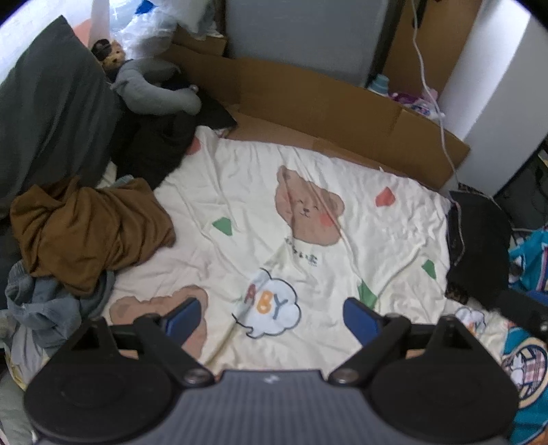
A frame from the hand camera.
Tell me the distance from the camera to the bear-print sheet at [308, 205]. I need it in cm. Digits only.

64.3

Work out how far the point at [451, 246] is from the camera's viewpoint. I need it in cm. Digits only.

58.0

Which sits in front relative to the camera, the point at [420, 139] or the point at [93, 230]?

point at [93, 230]

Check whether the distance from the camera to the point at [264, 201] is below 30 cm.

No

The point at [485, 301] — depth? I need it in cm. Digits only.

51.1

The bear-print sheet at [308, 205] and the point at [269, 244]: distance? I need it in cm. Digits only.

15.2

